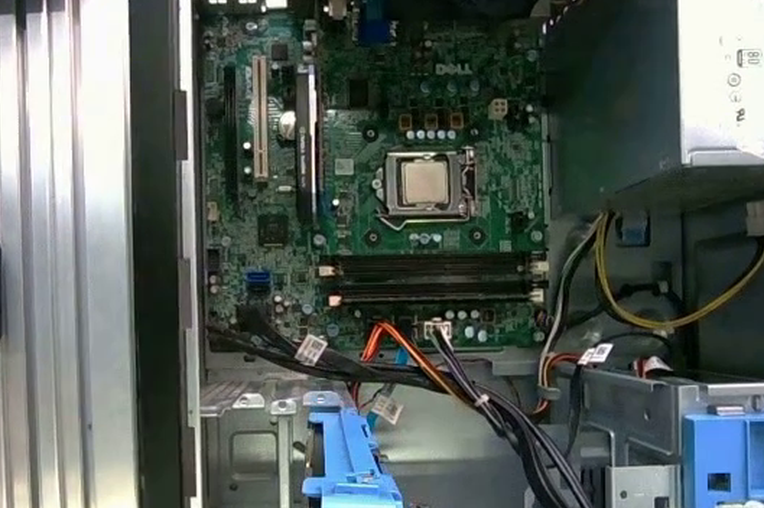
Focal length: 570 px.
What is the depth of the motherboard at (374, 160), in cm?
39.9
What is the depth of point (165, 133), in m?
0.251
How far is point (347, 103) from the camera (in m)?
0.407
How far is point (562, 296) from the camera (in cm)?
40.5
